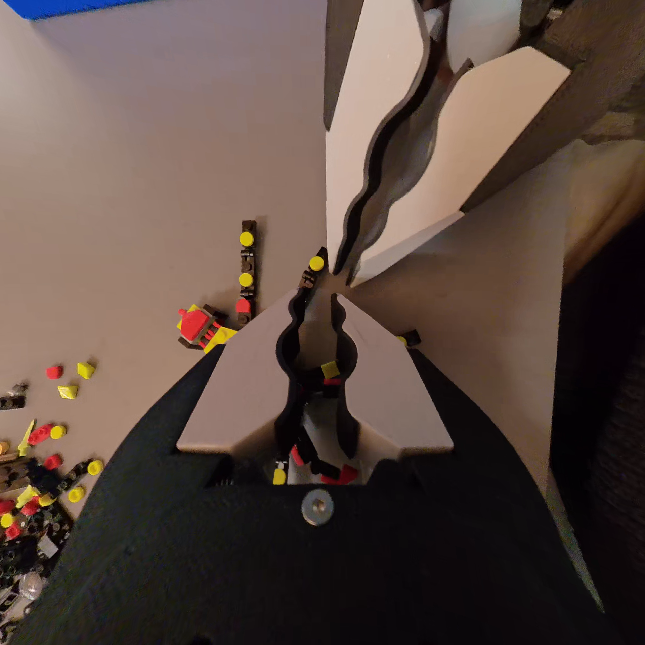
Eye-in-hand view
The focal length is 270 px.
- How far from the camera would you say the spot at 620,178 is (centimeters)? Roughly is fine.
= 20
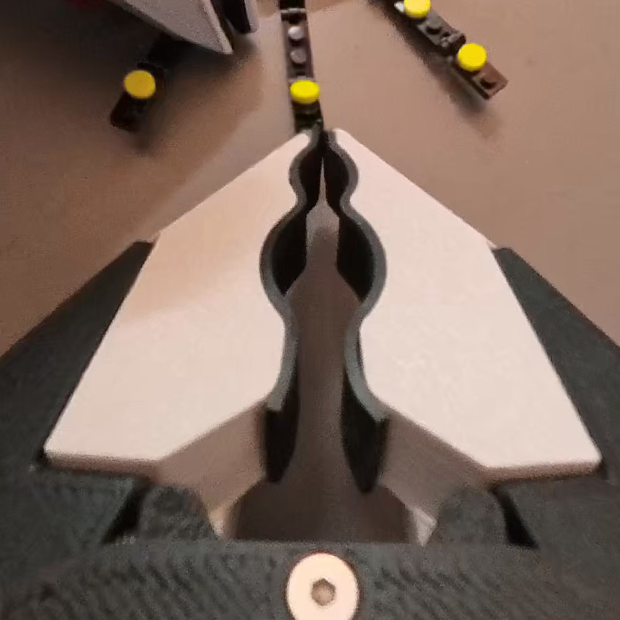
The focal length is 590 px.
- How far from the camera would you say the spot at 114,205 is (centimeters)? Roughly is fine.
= 17
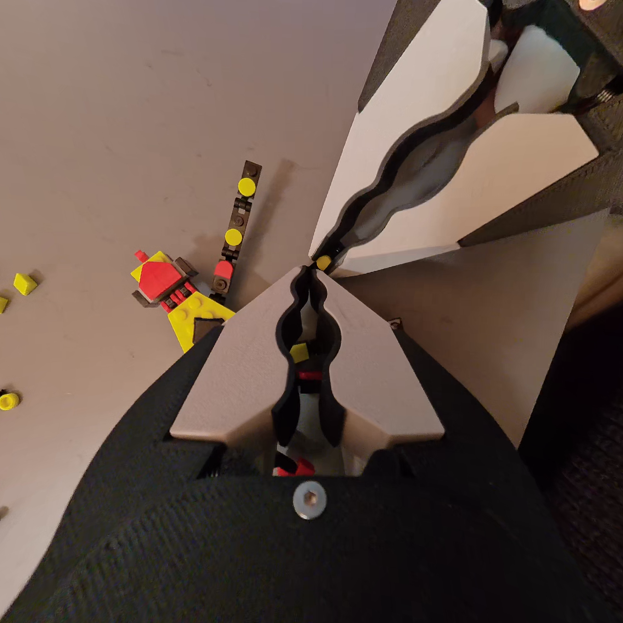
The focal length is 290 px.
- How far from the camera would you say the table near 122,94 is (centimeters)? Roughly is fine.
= 16
